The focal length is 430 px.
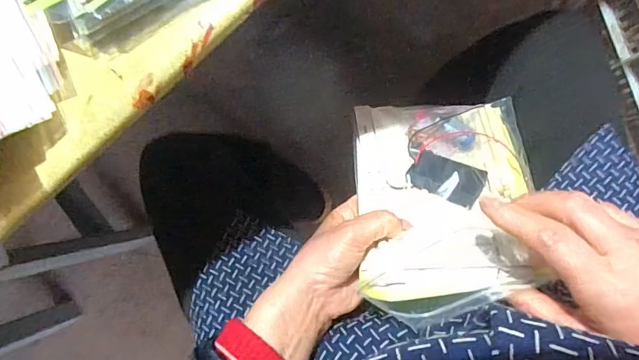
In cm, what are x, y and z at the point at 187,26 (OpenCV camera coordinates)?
(-7.7, -8.9, 25.0)

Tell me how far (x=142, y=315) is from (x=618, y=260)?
3.493 ft

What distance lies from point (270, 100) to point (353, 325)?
70.6cm

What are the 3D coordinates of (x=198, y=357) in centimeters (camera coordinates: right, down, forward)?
(-9.0, 13.1, 31.6)

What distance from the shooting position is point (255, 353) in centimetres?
31.0

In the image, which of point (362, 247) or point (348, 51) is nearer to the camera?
point (362, 247)

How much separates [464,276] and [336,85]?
0.722m

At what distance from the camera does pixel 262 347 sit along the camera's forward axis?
1.026 feet

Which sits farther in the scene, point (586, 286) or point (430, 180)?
point (430, 180)

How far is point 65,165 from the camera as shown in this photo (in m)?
0.258

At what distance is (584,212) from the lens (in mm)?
251

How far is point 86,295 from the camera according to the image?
98.0 cm

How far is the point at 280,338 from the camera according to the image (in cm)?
32.1

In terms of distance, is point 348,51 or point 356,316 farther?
point 348,51

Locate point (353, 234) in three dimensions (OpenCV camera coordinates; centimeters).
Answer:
(2.5, 4.1, 32.8)

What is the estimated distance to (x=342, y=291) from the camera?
33.9cm

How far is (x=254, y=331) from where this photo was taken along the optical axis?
0.317 meters

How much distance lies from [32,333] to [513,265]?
43.02 inches

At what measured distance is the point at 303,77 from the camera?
971mm

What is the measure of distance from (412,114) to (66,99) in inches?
11.88

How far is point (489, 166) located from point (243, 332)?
0.793ft

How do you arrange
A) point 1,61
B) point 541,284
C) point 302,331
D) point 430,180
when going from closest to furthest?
point 1,61 < point 541,284 < point 302,331 < point 430,180

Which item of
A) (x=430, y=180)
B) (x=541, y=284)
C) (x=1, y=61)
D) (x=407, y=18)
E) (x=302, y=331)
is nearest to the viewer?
(x=1, y=61)
